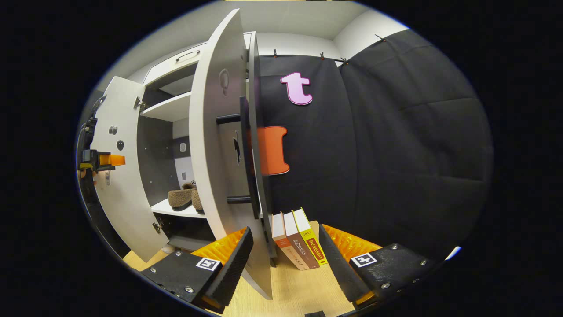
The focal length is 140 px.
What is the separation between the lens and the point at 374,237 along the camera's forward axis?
69.6cm

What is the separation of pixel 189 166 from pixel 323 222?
945 millimetres

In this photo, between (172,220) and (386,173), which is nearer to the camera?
(172,220)

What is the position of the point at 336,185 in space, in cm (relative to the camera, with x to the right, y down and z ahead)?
(35.5, 17.2, 85.9)

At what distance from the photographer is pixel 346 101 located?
0.845 metres

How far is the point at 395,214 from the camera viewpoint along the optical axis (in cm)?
59.8

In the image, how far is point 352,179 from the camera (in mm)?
861

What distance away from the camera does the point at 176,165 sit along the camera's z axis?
653mm

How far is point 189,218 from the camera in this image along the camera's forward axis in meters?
0.651

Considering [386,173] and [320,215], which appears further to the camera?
[320,215]

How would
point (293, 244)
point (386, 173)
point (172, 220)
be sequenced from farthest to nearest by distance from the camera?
point (386, 173) → point (172, 220) → point (293, 244)

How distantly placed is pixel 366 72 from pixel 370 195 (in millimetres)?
971

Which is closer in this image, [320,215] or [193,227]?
[193,227]

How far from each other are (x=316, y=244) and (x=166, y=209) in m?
0.584

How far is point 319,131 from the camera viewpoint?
0.841m

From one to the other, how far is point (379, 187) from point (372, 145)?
307mm

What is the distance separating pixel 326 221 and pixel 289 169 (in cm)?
49.5

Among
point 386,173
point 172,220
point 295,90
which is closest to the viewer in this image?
point 172,220

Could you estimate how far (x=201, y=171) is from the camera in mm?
113

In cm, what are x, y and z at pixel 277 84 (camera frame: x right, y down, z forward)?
(-2.9, -57.7, 79.9)

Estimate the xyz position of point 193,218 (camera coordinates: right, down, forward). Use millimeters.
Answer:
(-533, 386, 659)

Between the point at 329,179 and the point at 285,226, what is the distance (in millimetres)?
526

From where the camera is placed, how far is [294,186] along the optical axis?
0.845 m
